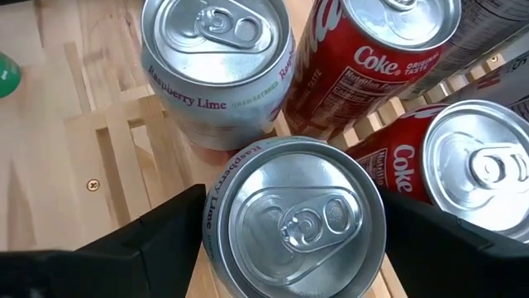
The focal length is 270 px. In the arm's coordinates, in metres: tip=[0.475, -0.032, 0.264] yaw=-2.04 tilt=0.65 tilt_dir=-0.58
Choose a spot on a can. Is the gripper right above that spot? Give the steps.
Can: at (294, 217)
Spot straight below the gripper: (295, 193)
Gap right in the picture ≈ -0.005 m
Gap up in the picture ≈ -0.009 m
Picture right, in the arm's axes = (cos(yaw), sin(yaw)) = (cos(-2.04), sin(-2.04)) = (-0.452, -0.892)
Picture up, in the arm's axes = (-sin(yaw), cos(yaw)) = (0.892, -0.452)
Move = gap right × picture right + gap up × picture up = -0.005 × (-0.452, -0.892) + (-0.009) × (0.892, -0.452) = (-0.006, 0.009) m
Target = tip + move = (0.475, -0.032) + (-0.006, 0.009) = (0.469, -0.023) m
Distance to move = √((-0.006)² + 0.009²) = 0.011 m
Lined up (within 0.02 m)? 0.011 < 0.02, so yes
